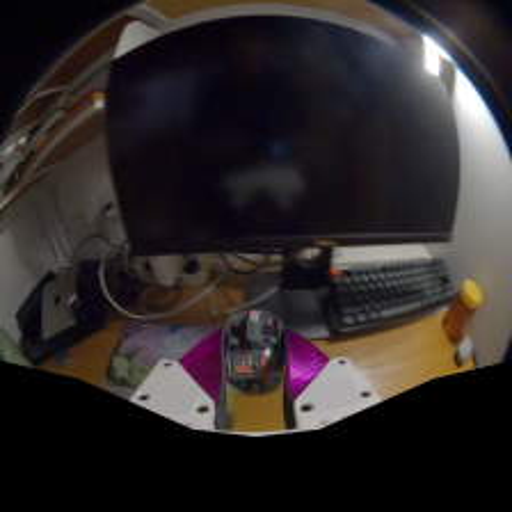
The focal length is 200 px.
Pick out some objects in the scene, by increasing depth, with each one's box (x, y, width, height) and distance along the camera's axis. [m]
1. black keyboard: [331, 258, 122, 73], 0.321 m
2. small white object: [149, 256, 36, 30], 0.410 m

